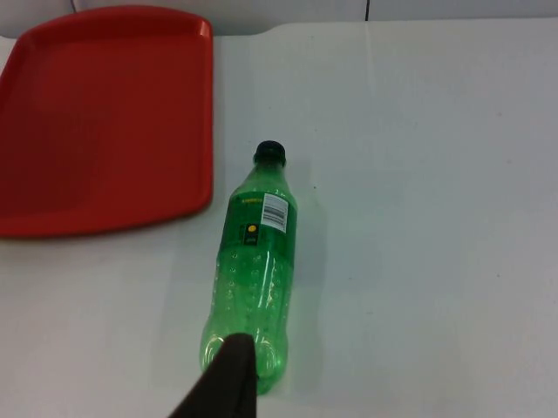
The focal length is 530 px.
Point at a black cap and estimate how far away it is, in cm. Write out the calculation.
Pixel: (270, 150)
Edges: (256, 150), (284, 154)
Size in the image = sqrt((284 - 256)^2 + (154 - 150)^2) = 28 px
Actual size ≈ 2.7 cm
Depth = focal length * actual size / size in the image = 530 * 2.7 / 28 = 51.1 cm
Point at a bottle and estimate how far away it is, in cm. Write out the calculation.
Pixel: (256, 252)
Edges: (217, 261), (292, 270)
Size in the image = sqrt((292 - 217)^2 + (270 - 261)^2) = 76 px
Actual size ≈ 5.9 cm
Depth = focal length * actual size / size in the image = 530 * 5.9 / 76 = 41.1 cm
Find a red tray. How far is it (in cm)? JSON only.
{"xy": [105, 87], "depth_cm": 64.4}
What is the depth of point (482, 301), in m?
0.44
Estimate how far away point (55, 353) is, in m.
0.43
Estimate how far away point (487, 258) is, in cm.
46.8
